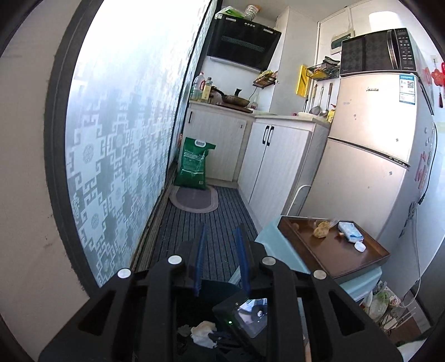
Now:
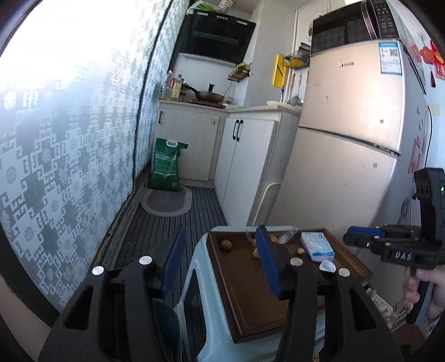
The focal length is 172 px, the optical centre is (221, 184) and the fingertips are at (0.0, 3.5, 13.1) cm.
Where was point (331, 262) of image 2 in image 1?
[361, 243]
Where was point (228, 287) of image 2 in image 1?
[310, 251]
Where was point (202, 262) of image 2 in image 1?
[273, 242]
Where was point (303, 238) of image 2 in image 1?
[340, 226]
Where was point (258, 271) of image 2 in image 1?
[318, 246]
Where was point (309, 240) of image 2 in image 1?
[345, 227]
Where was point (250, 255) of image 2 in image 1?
[310, 234]
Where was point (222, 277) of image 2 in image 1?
[305, 245]
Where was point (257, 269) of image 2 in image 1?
[317, 245]
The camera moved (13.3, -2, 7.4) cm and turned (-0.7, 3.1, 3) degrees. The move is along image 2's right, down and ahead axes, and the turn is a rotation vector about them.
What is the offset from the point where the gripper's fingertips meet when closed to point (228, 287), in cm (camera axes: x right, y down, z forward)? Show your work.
Match in image 1: (310, 251)
Lens distortion: too large to triangulate
Estimated depth: about 17.2 cm
Right of the camera: about 0.8 cm
Down from the camera: about 11.9 cm
From the fingertips = (right, down, depth) - fingertips = (0.8, 11.9, 17.2) - (0.0, 3.5, 13.1) = (0.8, 8.4, 4.1) cm
If I closed now, would that point be between the fingertips? no
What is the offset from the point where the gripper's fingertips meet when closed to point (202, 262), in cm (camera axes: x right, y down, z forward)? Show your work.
Match in image 1: (273, 242)
Lens distortion: too large to triangulate
Estimated depth: about 26.8 cm
Right of the camera: about -3.2 cm
Down from the camera: about 13.3 cm
From the fingertips = (right, down, depth) - fingertips = (-3.2, 13.3, 26.8) - (0.0, 3.5, 13.1) = (-3.2, 9.8, 13.7) cm
If I closed now, would that point be between the fingertips? no
